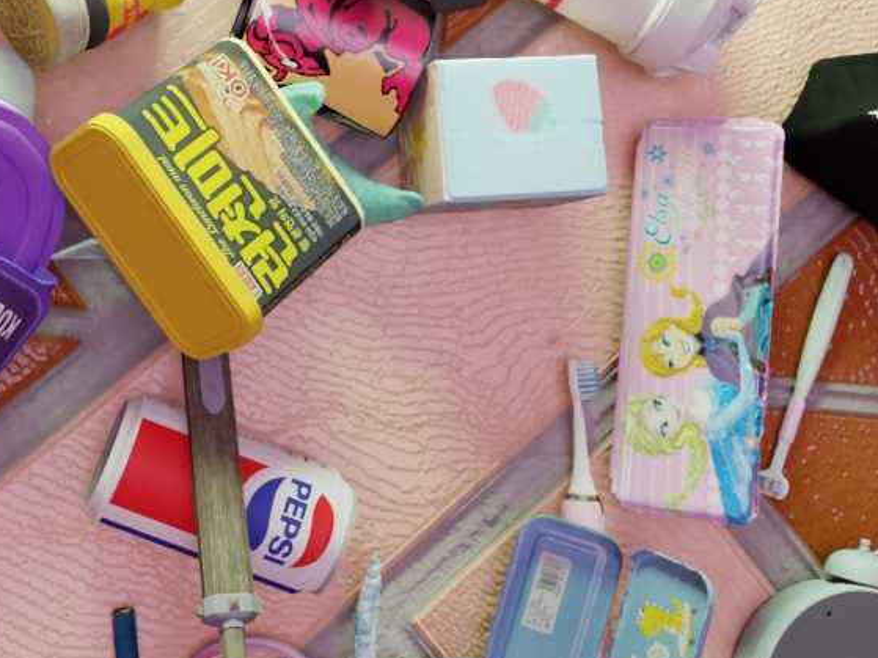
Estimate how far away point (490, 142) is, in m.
0.766
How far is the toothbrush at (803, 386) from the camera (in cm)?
87.0
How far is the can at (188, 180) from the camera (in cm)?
73.3
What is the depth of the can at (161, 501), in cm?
76.8
